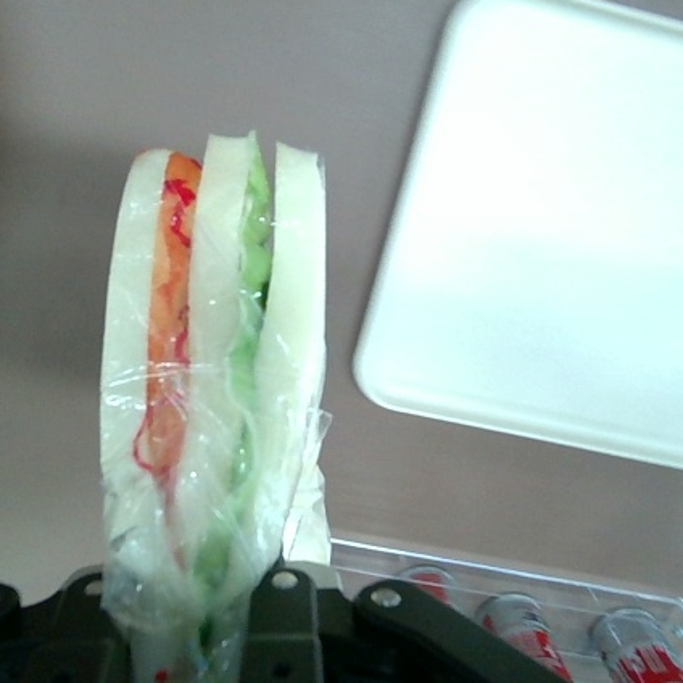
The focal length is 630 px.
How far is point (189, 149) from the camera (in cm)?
37.2
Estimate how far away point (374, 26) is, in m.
0.35
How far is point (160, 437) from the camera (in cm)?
11.3
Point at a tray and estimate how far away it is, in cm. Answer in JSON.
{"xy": [606, 219], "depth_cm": 38.4}
